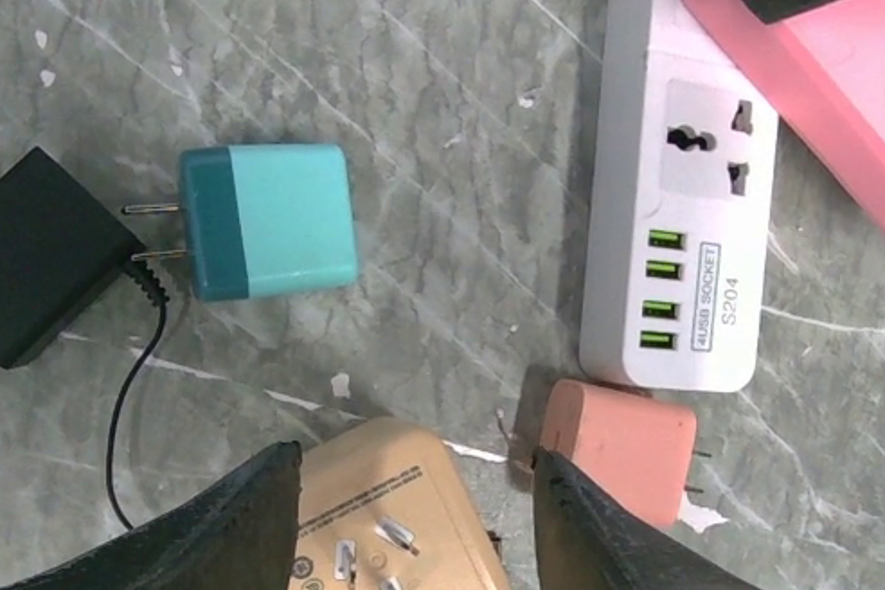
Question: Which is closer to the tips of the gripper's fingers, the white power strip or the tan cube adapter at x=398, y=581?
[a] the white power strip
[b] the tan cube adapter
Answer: [b]

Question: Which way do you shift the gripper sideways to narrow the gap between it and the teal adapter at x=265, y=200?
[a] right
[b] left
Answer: [b]

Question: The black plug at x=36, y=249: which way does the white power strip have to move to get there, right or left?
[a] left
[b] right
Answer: [a]

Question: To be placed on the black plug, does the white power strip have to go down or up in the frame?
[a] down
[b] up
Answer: [a]

